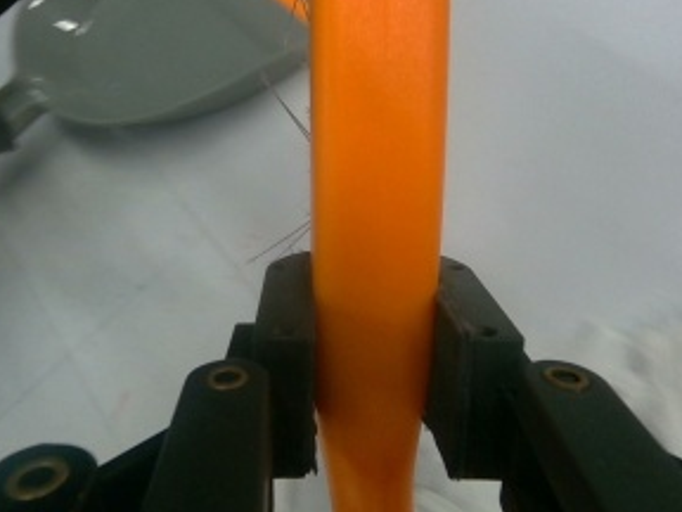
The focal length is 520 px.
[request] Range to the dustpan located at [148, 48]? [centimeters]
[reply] Approx. 30.2 cm.
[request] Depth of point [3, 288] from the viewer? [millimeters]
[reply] Approx. 268 mm.
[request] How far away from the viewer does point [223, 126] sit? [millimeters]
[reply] Approx. 271 mm.
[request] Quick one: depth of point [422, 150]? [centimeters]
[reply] Approx. 8.3 cm.
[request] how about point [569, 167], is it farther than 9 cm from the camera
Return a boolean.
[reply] True
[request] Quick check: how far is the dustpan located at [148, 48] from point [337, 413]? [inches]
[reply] Approx. 11.1 in.
